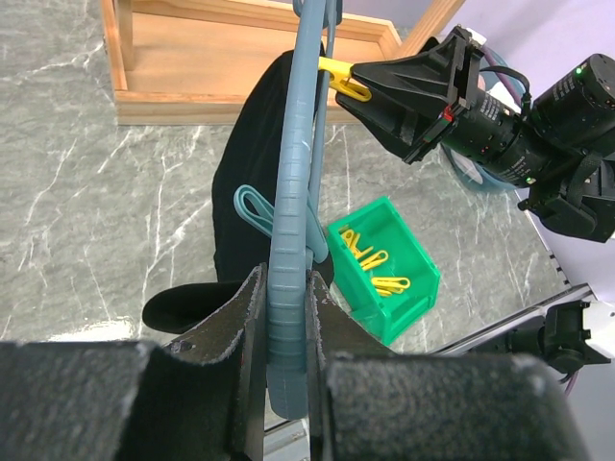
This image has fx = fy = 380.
[request] If I'm looking through this camera, how far away is pixel (205, 348)?
[reply] 7.4 centimetres.
[request] What's the depth of pixel (343, 403) in this frame?
[reply] 3.4 centimetres.
[request] Give me the depth of pixel (89, 314).
[reply] 42.3 centimetres.
[request] Tell me how far it is between pixel (421, 39) and pixel (601, 247).
[reply] 55.3 centimetres.
